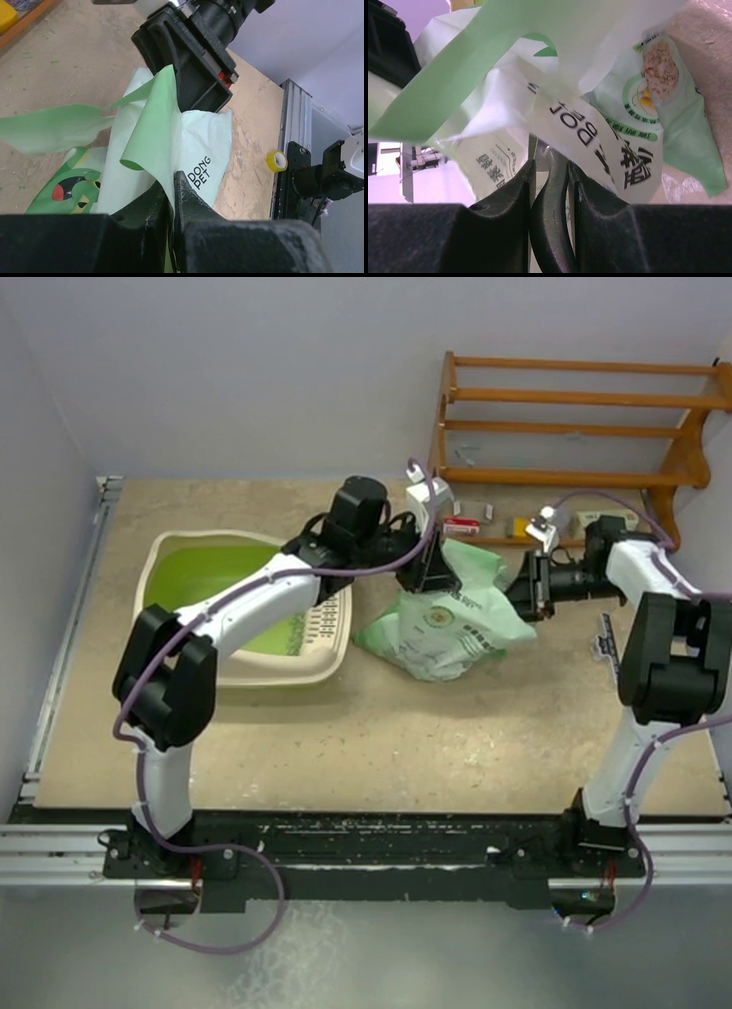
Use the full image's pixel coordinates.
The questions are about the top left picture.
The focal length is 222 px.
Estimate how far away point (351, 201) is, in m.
0.575
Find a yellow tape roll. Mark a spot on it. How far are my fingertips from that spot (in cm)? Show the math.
Where the fingertips would meet: at (172, 175), depth ≈ 14.8 cm
Yellow tape roll: at (277, 160), depth ≈ 49.5 cm
Ahead = object depth − fingertip depth = 49.5 − 14.8 = 34.7 cm
Right of the fingertips ≈ 21.5 cm
Down from the fingertips ≈ 2.5 cm
Distance = √(ahead² + right² + down²) = √(34.7² + 21.5² + 2.5²) = 40.9 cm
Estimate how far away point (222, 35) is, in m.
0.217
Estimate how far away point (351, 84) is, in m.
0.587
